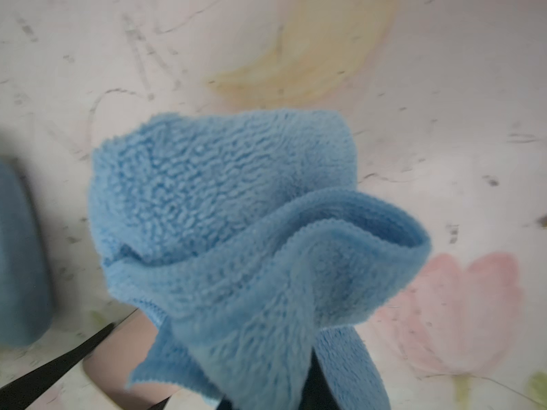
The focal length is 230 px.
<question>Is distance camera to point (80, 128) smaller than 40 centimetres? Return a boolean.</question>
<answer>True</answer>
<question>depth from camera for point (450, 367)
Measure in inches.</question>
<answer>7.2</answer>
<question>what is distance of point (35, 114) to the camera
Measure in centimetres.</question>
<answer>17.9</answer>
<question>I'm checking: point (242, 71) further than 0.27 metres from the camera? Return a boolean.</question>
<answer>False</answer>
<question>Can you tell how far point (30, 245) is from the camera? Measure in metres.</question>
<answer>0.192</answer>
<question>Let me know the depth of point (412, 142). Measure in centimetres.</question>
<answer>14.7</answer>
